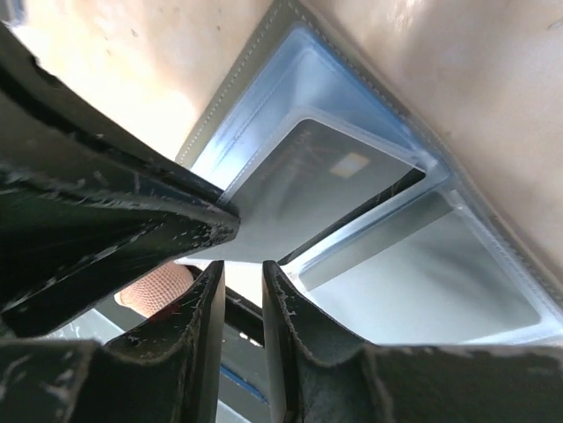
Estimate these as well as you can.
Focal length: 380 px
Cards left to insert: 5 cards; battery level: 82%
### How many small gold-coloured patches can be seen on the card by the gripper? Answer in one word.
One

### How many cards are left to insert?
There are 5 cards left to insert.

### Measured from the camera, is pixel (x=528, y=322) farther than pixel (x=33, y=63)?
Yes

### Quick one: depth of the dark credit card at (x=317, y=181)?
The depth is 15.3 centimetres.

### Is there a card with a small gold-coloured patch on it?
Yes, there is.

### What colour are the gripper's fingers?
Black

